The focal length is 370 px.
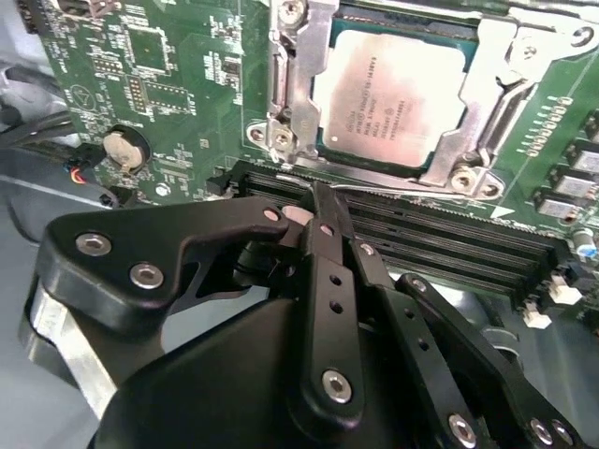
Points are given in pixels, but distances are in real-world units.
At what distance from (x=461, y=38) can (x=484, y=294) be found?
0.13 m

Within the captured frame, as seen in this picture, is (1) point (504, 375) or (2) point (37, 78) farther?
(2) point (37, 78)

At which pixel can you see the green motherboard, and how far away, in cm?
[179,84], 15.1 cm

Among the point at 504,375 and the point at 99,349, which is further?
the point at 504,375

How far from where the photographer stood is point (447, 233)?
0.531 feet

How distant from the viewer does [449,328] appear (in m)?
0.10

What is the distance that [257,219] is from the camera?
0.353 ft

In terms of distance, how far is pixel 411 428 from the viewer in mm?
71

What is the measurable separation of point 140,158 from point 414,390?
0.518 ft

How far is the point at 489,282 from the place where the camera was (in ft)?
0.57

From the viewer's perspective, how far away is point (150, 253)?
7.6 cm

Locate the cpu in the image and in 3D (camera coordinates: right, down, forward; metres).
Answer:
(392,104), at (0.032, -0.039, 0.123)

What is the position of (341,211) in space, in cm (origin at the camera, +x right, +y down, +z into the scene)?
(1.7, -0.4, 14.4)

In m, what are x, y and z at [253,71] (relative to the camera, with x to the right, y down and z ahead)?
(-0.017, -0.056, 0.138)

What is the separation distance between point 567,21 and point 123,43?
0.15 metres

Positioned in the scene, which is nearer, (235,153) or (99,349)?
(99,349)

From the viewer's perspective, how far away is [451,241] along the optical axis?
164mm

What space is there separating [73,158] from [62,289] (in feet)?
0.45

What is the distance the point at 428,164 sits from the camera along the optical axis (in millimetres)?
137
